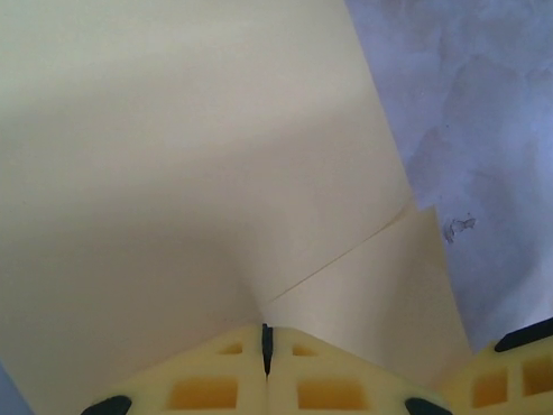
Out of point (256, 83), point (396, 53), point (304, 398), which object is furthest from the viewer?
point (396, 53)

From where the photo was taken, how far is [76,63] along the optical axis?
0.253 feet

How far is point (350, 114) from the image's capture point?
11.2 centimetres

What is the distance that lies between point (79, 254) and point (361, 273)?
68 millimetres

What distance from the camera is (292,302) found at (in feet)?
0.34

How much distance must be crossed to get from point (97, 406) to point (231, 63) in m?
0.07

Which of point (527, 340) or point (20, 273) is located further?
point (527, 340)

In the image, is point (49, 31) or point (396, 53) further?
point (396, 53)

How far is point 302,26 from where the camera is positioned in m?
0.10

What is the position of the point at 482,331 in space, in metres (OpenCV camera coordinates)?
(0.065, 0.039, 0.141)

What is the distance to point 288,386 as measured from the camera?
0.07 m

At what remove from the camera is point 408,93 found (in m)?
0.12

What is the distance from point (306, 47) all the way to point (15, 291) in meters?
0.08

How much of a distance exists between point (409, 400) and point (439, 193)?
78 millimetres

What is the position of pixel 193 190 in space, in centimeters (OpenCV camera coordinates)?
(-1.7, -0.4, 8.9)

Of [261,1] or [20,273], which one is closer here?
[20,273]

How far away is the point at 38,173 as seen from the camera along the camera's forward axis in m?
0.07

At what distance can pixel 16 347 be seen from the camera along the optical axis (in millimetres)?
73

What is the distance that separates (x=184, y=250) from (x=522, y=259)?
0.398ft

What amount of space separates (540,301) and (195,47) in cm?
14.7

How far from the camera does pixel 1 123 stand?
7.1 centimetres

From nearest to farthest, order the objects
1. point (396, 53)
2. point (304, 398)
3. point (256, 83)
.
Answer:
1. point (304, 398)
2. point (256, 83)
3. point (396, 53)

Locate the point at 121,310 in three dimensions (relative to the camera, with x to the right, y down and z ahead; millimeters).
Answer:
(-29, 19, 82)
